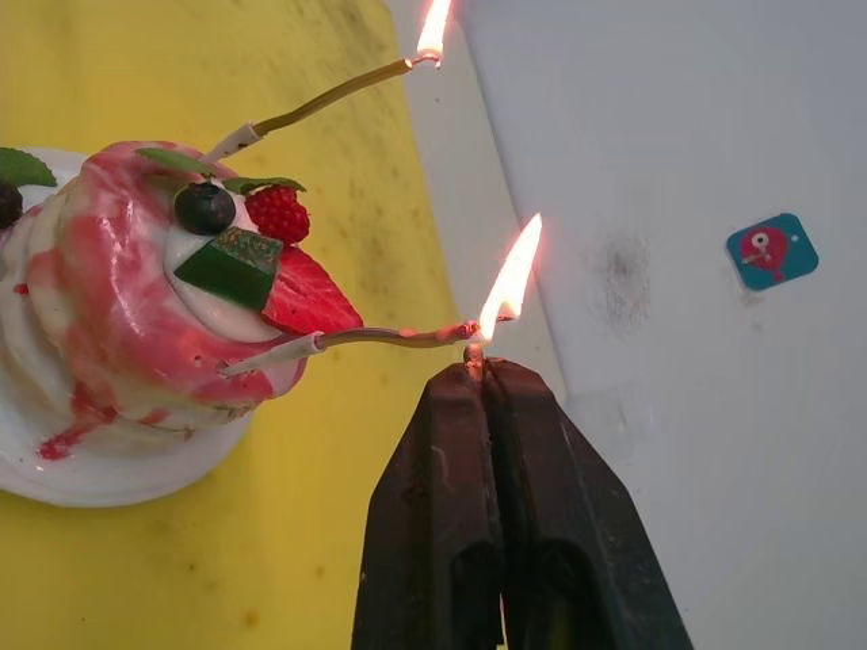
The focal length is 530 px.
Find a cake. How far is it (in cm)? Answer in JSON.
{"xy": [133, 291], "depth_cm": 12.8}
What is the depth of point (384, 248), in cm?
36.9
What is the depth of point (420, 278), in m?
0.398
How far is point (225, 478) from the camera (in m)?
0.207
